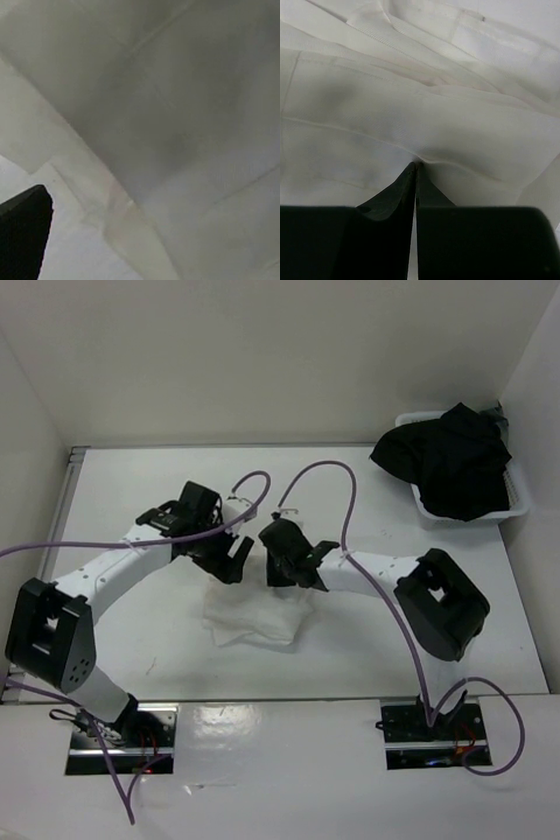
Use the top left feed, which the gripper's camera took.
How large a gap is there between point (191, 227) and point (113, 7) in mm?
119

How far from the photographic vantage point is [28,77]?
0.761 feet

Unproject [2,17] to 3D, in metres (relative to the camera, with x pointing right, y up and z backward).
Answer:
(-0.061, 0.055, -0.224)

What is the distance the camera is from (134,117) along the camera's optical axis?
23.9 cm

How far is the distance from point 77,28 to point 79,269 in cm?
12.7

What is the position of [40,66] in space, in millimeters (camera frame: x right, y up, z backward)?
(-46, 34, -230)

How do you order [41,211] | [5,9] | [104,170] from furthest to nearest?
[104,170] → [5,9] → [41,211]

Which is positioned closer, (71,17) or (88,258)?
(71,17)

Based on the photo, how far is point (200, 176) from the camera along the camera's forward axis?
24.9 cm

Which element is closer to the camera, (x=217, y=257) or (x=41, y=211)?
(x=41, y=211)

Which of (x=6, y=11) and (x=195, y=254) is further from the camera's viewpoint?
(x=195, y=254)

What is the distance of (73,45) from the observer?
22.7cm

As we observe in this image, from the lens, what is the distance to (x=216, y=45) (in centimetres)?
22.8

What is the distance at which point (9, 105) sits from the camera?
23.7 centimetres

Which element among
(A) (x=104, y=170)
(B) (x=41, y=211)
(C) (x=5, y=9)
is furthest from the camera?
(A) (x=104, y=170)

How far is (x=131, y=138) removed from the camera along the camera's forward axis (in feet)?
0.79

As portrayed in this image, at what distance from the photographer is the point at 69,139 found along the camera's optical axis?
242 mm

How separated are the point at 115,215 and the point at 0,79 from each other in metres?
0.09

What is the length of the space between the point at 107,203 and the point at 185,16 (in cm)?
10.2

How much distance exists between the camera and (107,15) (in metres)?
0.22

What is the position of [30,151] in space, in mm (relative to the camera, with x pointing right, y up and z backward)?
(-53, -6, -244)

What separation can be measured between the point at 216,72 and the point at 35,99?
87 mm

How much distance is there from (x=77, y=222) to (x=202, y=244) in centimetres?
6.8
